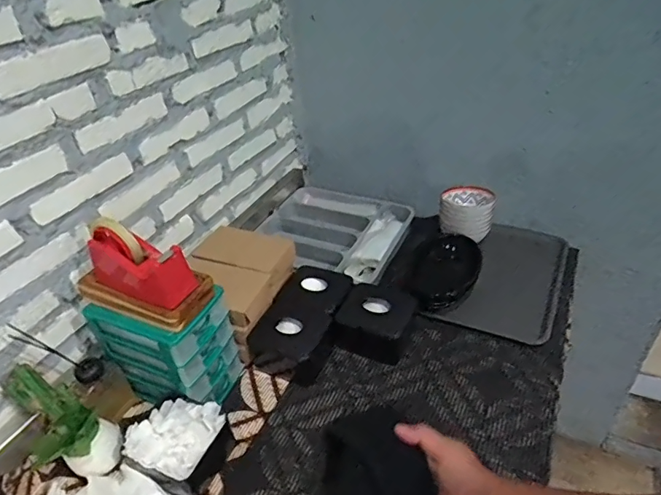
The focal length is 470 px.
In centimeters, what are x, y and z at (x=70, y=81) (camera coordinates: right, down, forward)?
(-39.8, -25.4, 71.5)

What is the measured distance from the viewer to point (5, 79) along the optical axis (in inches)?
24.86

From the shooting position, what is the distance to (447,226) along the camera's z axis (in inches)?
46.09

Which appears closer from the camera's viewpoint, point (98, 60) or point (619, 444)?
point (98, 60)

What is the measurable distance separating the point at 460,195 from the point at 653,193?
1.466ft

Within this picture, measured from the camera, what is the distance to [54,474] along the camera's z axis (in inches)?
29.85

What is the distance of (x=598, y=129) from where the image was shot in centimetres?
85.1

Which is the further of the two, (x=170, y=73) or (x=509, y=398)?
(x=170, y=73)

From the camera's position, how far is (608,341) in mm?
1511

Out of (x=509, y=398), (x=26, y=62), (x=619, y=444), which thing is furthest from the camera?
(x=619, y=444)

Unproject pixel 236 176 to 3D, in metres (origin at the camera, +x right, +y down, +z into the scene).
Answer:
(-0.229, -0.173, 1.139)

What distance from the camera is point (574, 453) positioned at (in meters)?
1.67

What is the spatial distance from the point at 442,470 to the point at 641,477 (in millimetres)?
1575

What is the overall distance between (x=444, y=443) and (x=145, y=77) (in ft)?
2.51

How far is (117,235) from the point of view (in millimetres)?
691

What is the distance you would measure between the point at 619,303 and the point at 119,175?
55.36 inches

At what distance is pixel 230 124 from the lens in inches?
42.61

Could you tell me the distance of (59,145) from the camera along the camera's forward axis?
0.72 metres

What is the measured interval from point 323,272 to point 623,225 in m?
0.81

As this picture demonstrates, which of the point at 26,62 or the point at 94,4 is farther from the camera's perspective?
the point at 94,4

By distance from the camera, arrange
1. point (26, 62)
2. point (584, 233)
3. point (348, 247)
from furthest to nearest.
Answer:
point (584, 233) > point (348, 247) > point (26, 62)

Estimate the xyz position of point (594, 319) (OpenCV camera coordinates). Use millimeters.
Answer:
(821, 226, 1455)

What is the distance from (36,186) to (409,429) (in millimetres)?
631
